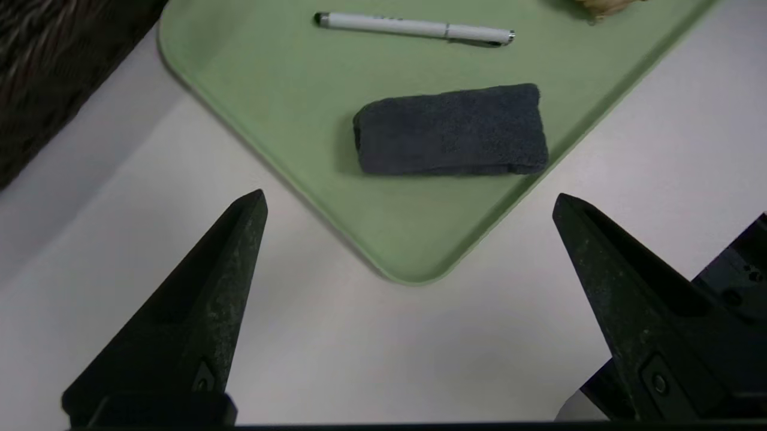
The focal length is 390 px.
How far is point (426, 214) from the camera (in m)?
0.28
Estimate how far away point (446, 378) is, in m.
0.29
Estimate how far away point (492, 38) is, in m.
0.27
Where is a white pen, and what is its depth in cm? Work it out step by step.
Position in the image: (331, 20)
Endpoints: (314, 18), (513, 39)
Apparent span = sqrt((513 - 314)^2 + (39 - 18)^2) = 200 px
Real span ≈ 14.0 cm
Distance from the camera = focal length * real span / apparent span = 390 * 14.0 / 200 = 27.3 cm
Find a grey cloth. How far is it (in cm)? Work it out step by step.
Position in the image: (470, 130)
Endpoints: (356, 145), (542, 127)
Apparent span = sqrt((542 - 356)^2 + (145 - 127)^2) = 187 px
Real span ≈ 11.8 cm
Distance from the camera = focal length * real span / apparent span = 390 * 11.8 / 187 = 24.6 cm
